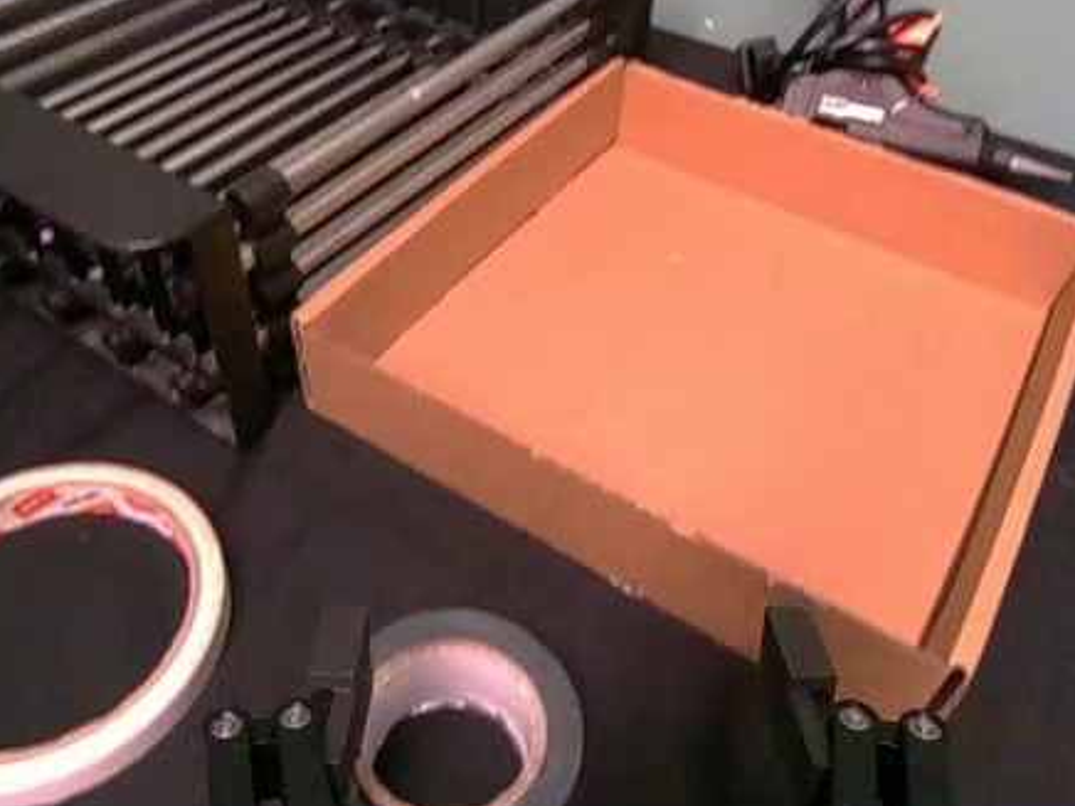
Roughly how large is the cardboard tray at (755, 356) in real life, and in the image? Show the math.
Actual size: about 20.1 cm
Opposite edges: (383, 244), (1038, 485)
Size in the image = sqrt((1038 - 383)^2 + (485 - 244)^2) = 698 px
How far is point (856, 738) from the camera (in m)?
0.153
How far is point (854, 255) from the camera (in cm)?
38.2
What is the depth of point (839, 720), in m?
0.155
